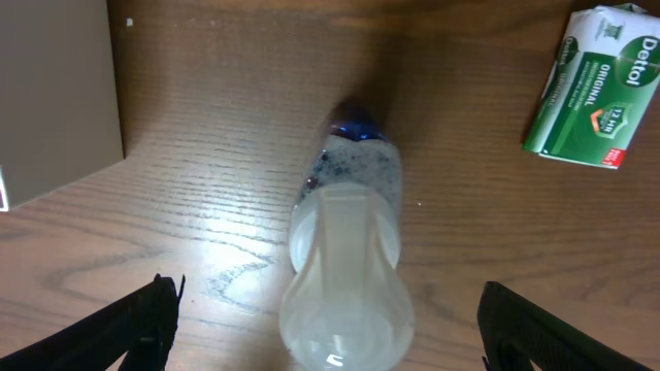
Centering the tool tip on the small green packet calls for a sideways translation of 6.2 inches to the right.
Ignoring sideways offset, the small green packet is ahead of the fingertips along the gripper's pointing direction by 4.9 inches.
Measured from the fingertips, the bottle is 0.6 inches away.
Viewed through the wrist-mounted camera, the small green packet is displaced vertically from the gripper's boresight by 1.8 inches up.
